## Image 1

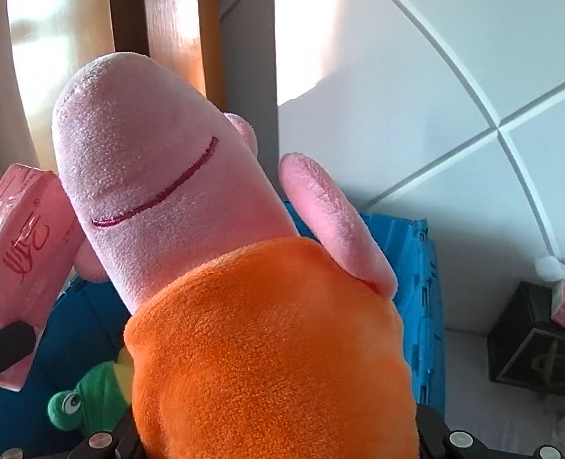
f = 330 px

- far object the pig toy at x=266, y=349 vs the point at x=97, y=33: the point at x=97, y=33
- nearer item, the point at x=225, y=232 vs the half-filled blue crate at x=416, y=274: the point at x=225, y=232
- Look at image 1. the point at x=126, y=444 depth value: 6.8 cm
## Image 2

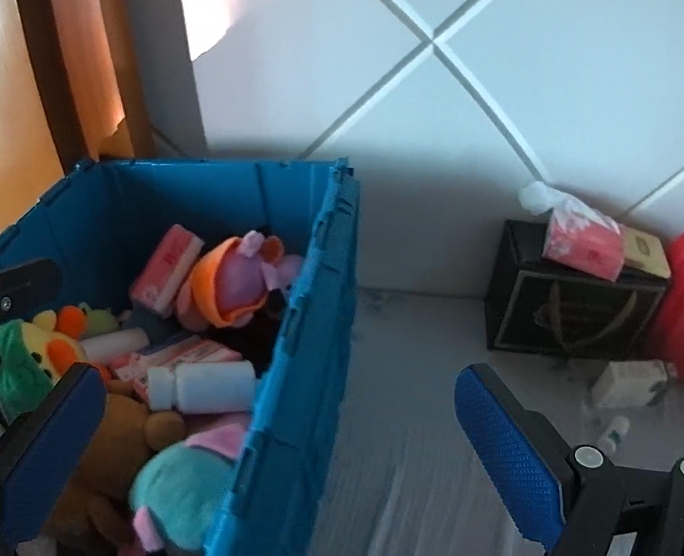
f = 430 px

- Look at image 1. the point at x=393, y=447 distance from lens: 6.4 cm
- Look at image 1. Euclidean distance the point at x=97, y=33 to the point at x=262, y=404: 53.6 cm
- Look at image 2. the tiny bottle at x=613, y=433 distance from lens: 49.7 cm
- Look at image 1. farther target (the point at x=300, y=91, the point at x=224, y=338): the point at x=300, y=91
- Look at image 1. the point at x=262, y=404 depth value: 6.6 cm
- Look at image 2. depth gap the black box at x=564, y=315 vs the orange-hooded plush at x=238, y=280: 10.1 cm
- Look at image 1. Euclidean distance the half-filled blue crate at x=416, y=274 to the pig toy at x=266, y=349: 30.8 cm
